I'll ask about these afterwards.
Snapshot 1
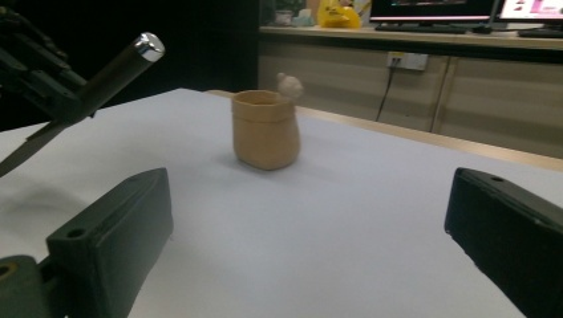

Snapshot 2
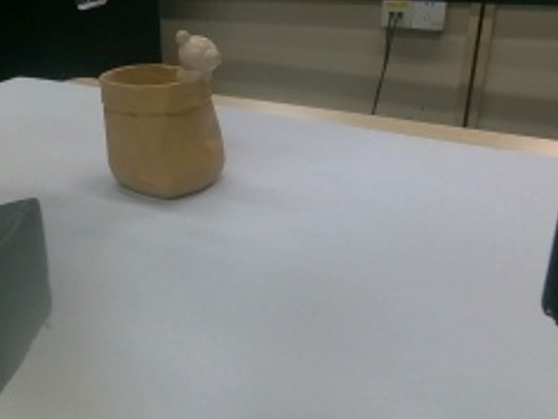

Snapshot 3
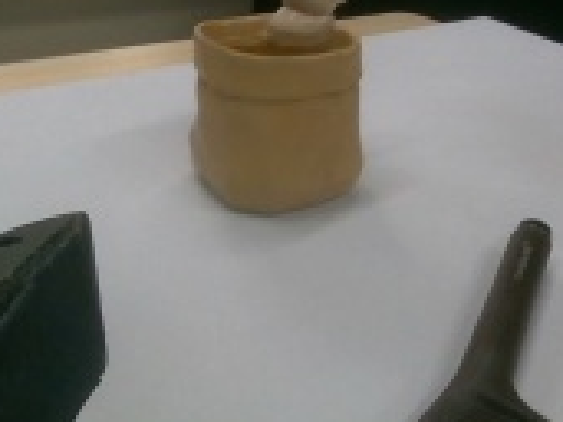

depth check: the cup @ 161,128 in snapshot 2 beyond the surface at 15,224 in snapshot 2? yes
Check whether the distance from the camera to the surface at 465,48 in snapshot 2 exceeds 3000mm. no
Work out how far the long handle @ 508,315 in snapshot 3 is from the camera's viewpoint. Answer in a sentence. The z-distance from the camera to the long handle @ 508,315 in snapshot 3 is 262mm.
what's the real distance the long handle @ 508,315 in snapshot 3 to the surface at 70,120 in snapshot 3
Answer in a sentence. In the real scene, the long handle @ 508,315 in snapshot 3 and the surface at 70,120 in snapshot 3 are separated by 264mm, point to point.
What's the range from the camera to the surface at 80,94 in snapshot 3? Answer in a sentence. From the lens, the surface at 80,94 in snapshot 3 is about 443mm away.
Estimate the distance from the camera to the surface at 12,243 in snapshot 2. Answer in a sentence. Along the camera's viewing axis, the surface at 12,243 in snapshot 2 is 74mm out.
